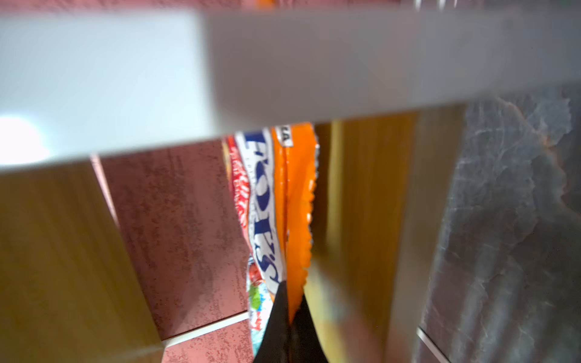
Please tell me the depth of the spot at pixel <51, 172> as seen from the camera. (in meters) Digits only. Answer: 0.148
Let me know the depth of the spot at pixel <54, 296>. (in meters) Digits only. Answer: 0.135
Which has more distance from the camera: the spot at pixel <239, 237> or the spot at pixel <323, 197>? Answer: spot at pixel <239, 237>
Which of these two is further from the camera: the spot at pixel <247, 205>, the spot at pixel <319, 178>? Answer: spot at pixel <247, 205>
Along the viewing direction, how far away is the spot at pixel <520, 170>? (in meters) Digits only. Answer: 0.145
Quick check: how far is the spot at pixel <520, 170> from the spot at pixel <54, 296>? (in meters) Digits only. Answer: 0.330
The spot at pixel <51, 172> from the spot at pixel <319, 178>, distance? (in meters) Digits only. Answer: 0.197
